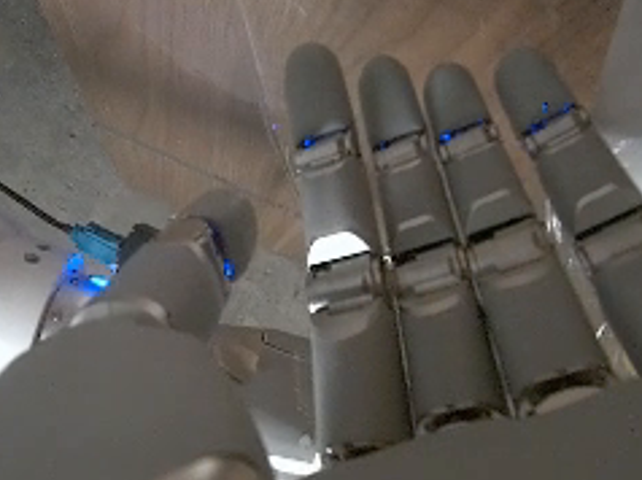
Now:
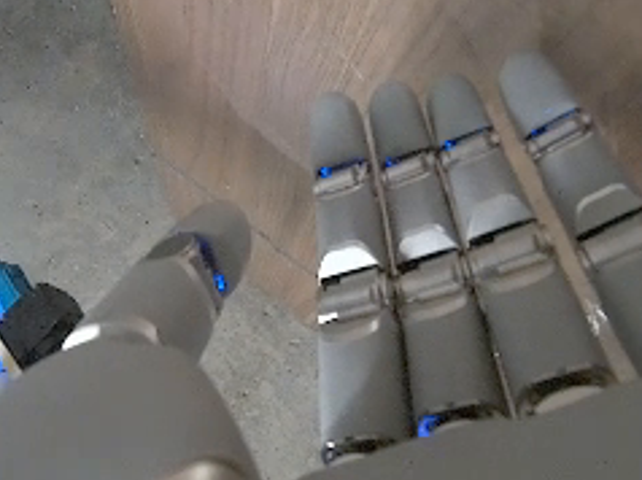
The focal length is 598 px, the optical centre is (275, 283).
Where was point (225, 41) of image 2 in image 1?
[161, 3]
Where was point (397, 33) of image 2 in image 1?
out of view
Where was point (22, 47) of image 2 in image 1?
out of view
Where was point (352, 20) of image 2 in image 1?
out of view
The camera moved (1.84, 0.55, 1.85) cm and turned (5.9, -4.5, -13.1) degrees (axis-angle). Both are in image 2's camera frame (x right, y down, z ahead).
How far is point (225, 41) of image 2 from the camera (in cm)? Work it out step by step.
Match in image 1: (161, 3)
Lens distortion: small, but non-square pixels can throw off triangulation
Depth ≈ 29.4 cm
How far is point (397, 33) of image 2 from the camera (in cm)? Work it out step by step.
Match in image 1: out of view, so can't triangulate
Depth ≈ 20.8 cm
